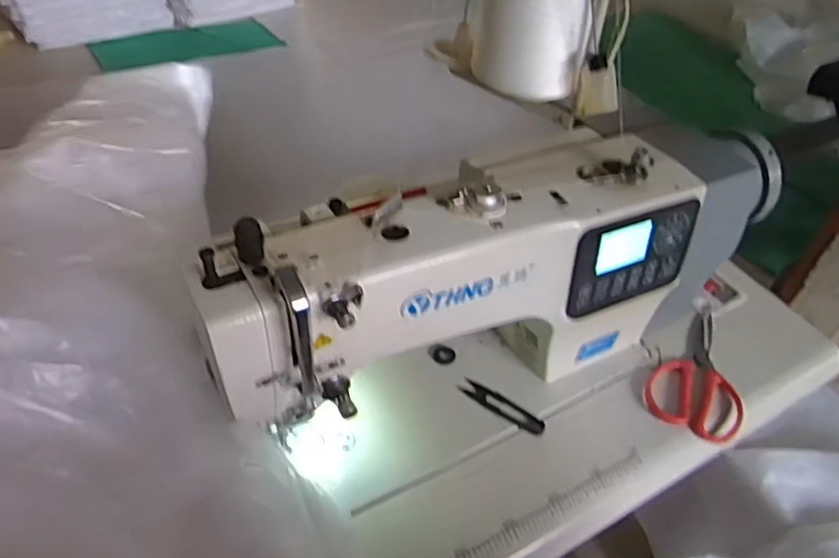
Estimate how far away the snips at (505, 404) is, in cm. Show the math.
Endpoints: (463, 383), (544, 432)
Actual size ≈ 9.8 cm
Size in pixels = √((544 − 463)² + (432 − 383)²) = 95 px
Focal length ≈ 620 px
Distance from the camera = focal length × actual size / size in pixels = 620 × 9.8 / 95 = 64.0 cm
